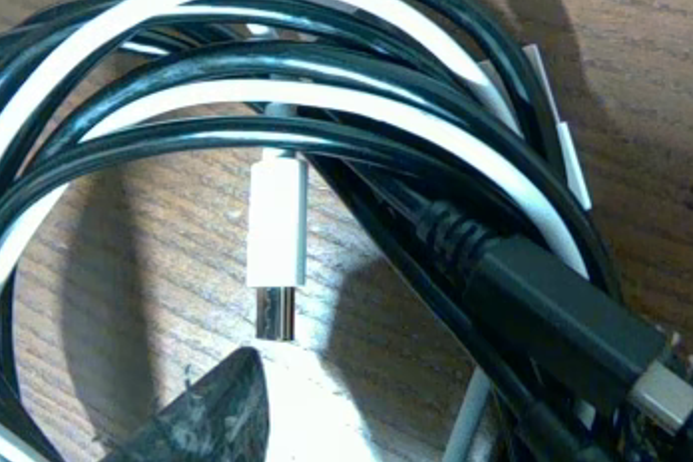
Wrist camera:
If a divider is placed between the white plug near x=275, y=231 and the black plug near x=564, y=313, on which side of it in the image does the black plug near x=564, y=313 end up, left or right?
Right.

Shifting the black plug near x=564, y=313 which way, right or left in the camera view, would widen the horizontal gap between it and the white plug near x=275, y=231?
Right.

